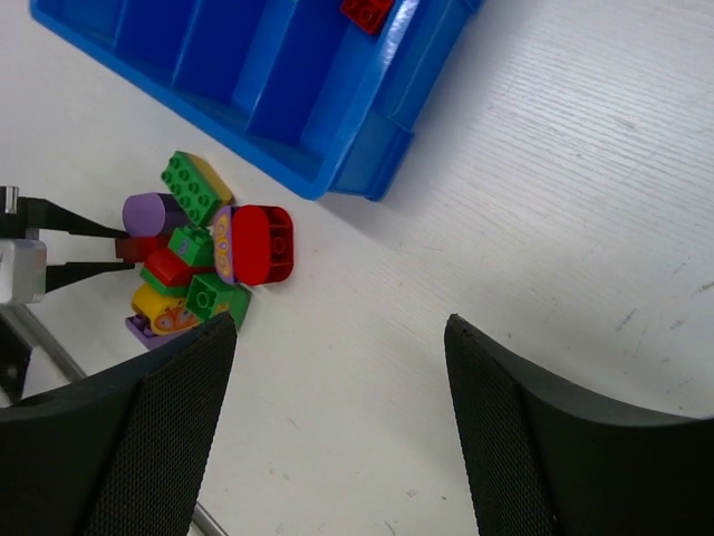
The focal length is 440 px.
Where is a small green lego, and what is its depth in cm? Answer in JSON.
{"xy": [190, 179], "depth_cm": 37.2}
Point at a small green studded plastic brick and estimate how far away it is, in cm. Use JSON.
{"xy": [192, 242], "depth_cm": 35.5}
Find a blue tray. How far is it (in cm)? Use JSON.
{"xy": [316, 99], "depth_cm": 33.0}
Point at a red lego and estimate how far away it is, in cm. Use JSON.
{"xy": [373, 19], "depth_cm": 28.3}
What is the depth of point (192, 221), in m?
0.403
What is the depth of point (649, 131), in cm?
23.7
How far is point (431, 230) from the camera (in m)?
0.302
